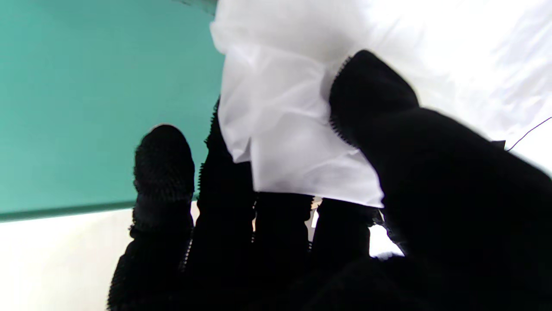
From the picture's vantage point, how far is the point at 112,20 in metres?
0.13

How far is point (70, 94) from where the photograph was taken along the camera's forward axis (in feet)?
0.40

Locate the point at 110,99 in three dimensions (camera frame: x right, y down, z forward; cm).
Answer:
(-8.9, -3.1, 13.2)

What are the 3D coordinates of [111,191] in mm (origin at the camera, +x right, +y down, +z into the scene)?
(-90, 21, 135)

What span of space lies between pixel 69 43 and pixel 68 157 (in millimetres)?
58

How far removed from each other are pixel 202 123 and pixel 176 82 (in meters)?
0.03

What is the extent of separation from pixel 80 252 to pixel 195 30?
534 mm

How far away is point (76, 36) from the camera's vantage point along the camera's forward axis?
0.12 m

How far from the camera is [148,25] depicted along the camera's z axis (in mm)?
139

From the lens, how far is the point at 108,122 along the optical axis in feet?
0.43

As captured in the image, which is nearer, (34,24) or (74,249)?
(34,24)

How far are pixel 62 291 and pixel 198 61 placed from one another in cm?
57.8

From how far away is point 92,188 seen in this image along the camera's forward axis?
129 mm

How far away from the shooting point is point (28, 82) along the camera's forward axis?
11.2 cm

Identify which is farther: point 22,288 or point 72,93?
point 22,288

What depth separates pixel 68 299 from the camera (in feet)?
1.53

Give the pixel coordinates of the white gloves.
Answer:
[302,130]

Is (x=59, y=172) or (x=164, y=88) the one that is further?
(x=164, y=88)
